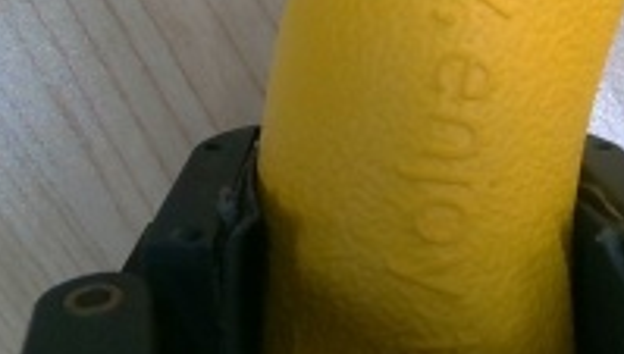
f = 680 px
How much more remote from the camera is the point at [177, 83] than the point at [283, 155]? 3.8 centimetres
Report the depth value at the point at [205, 108]. 11.0 centimetres
Say the depth of the point at [565, 305]. 7.4 centimetres
For the log: distance between the point at [418, 123] and the point at [522, 327]? 2.4 centimetres
Compute the depth of the point at [418, 123] in camera coordinates. 6.2 centimetres
